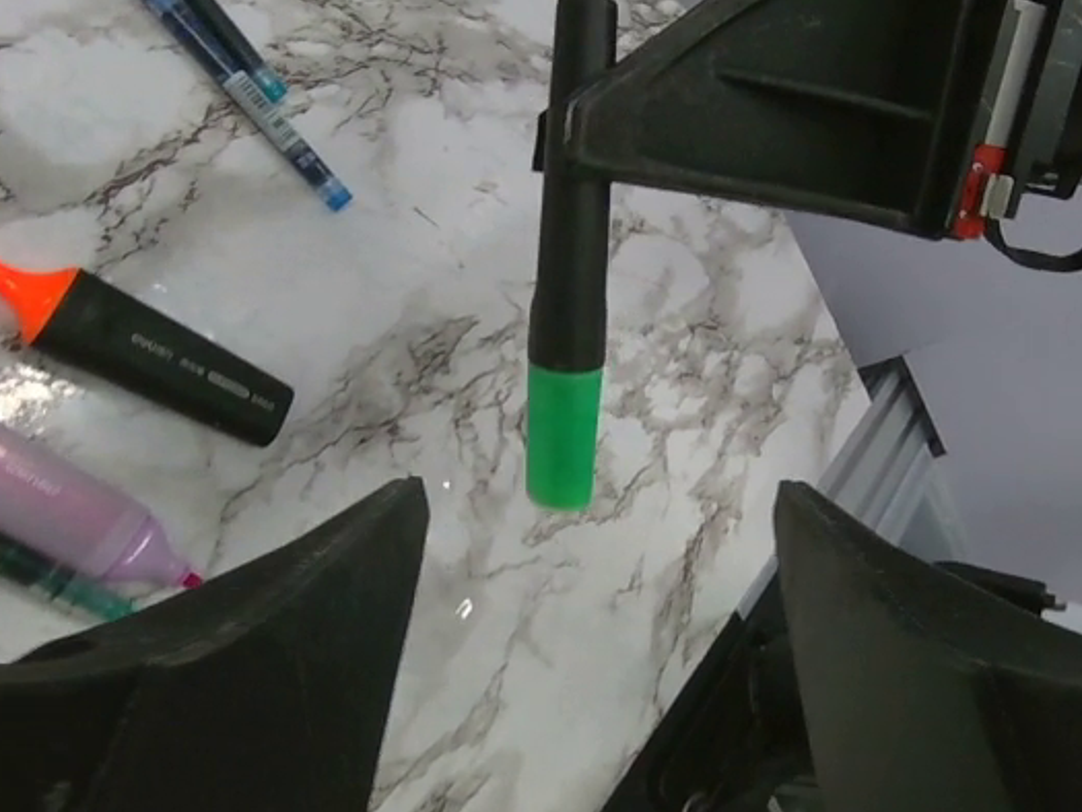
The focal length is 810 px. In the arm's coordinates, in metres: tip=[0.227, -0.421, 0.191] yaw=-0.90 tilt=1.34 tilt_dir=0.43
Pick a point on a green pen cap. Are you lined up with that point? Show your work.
Green pen cap: pixel (561, 400)
Spot straight below the gripper: (238, 590)
Offset right in the picture ≈ 0.001 m
Offset up in the picture ≈ 0.024 m
Picture right, in the arm's axes = (cos(yaw), sin(yaw)) = (cos(-0.90), sin(-0.90)) = (0.622, -0.783)
Picture up, in the arm's axes = (-sin(yaw), cos(yaw)) = (0.783, 0.622)
Move = offset right * picture right + offset up * picture up = 0.001 * (0.622, -0.783) + 0.024 * (0.783, 0.622) = (0.019, 0.014) m
Goal = tip + move = (0.227, -0.421) + (0.019, 0.014) = (0.246, -0.407) m
Distance to move = sqrt(0.019^2 + 0.014^2) = 0.024 m
Lined up (within 0.02 m)? 0.024 >= 0.02, so no
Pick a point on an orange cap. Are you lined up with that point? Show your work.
Orange cap: pixel (31, 293)
Spot straight below the gripper: (238, 590)
Offset right in the picture ≈ -0.075 m
Offset up in the picture ≈ 0.074 m
Picture right, in the arm's axes = (cos(yaw), sin(yaw)) = (cos(-0.90), sin(-0.90)) = (0.622, -0.783)
Picture up, in the arm's axes = (-sin(yaw), cos(yaw)) = (0.783, 0.622)
Move = offset right * picture right + offset up * picture up = -0.075 * (0.622, -0.783) + 0.074 * (0.783, 0.622) = (0.011, 0.105) m
Goal = tip + move = (0.227, -0.421) + (0.011, 0.105) = (0.238, -0.316) m
Distance to move = sqrt(0.011^2 + 0.105^2) = 0.106 m
Lined up (within 0.02 m)? 0.106 >= 0.02, so no
